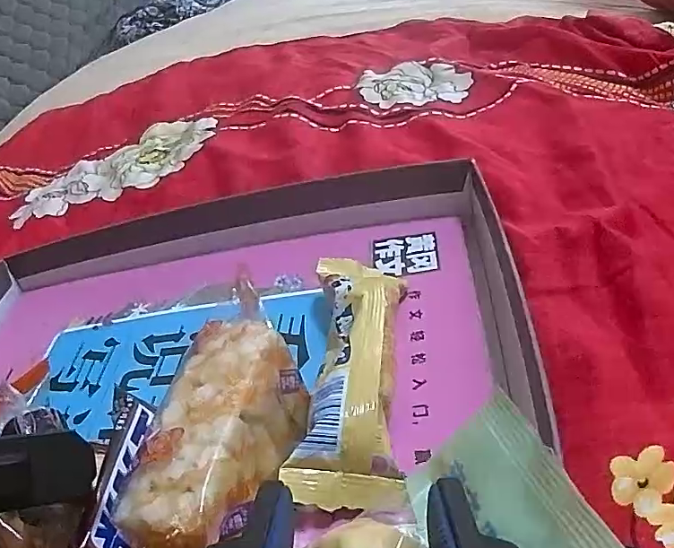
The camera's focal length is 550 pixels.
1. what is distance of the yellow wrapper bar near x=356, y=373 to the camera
171 millimetres
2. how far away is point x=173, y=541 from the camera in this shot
118 millimetres
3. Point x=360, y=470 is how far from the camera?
154 millimetres
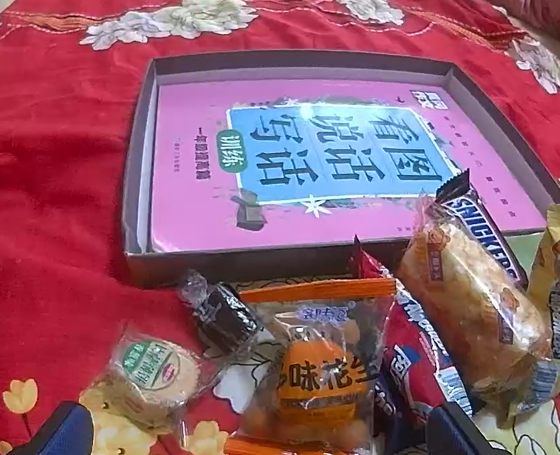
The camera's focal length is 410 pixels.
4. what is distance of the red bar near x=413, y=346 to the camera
174 millimetres
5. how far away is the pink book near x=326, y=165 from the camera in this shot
294 millimetres
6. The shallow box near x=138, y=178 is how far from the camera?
251 millimetres
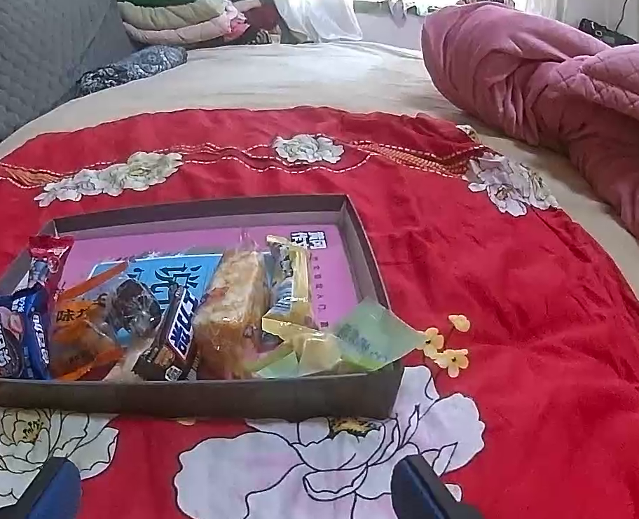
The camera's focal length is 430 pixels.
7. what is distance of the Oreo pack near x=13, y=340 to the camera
212 millimetres
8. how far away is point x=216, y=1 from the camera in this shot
1680 millimetres
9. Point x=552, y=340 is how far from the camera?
300 millimetres
